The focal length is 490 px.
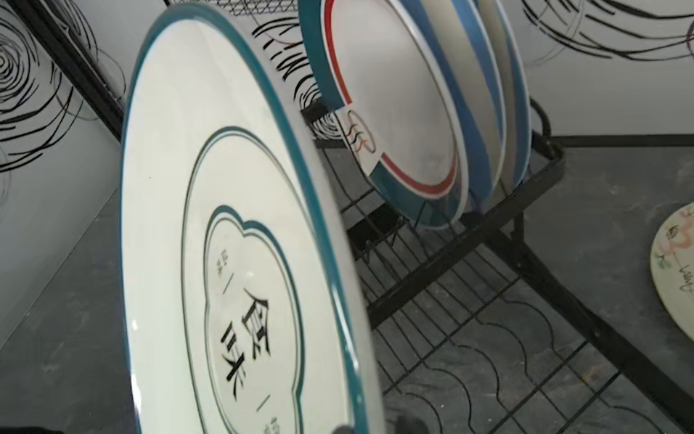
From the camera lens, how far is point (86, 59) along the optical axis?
2.853 feet

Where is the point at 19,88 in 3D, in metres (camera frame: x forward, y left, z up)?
(0.793, 0.517, 0.195)

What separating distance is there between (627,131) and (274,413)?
0.654 meters

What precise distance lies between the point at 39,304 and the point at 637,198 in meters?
0.835

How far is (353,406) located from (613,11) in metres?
0.605

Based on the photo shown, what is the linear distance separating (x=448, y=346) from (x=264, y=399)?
1.233ft

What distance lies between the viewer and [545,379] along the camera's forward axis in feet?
1.503

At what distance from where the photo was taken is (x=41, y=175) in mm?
837

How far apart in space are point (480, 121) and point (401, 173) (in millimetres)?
124

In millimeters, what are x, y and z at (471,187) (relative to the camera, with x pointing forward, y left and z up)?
(312, -82, 19)

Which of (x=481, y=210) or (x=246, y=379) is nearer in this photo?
(x=246, y=379)

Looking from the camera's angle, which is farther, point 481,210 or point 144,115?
point 481,210

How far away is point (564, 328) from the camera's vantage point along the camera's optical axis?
480 millimetres

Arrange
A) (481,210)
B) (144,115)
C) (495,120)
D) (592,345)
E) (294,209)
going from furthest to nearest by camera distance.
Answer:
(592,345)
(481,210)
(495,120)
(144,115)
(294,209)

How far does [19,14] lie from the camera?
0.773m

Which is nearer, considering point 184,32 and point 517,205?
point 184,32

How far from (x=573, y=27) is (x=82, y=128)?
32.22 inches

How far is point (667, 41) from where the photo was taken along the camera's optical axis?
537mm

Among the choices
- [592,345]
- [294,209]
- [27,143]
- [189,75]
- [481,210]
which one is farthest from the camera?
[27,143]

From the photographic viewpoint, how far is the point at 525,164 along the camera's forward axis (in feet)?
0.979

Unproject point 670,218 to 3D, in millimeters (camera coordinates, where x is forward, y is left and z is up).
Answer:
(511, -353, -1)

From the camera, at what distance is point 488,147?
0.953 ft

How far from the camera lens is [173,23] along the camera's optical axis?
0.145 m
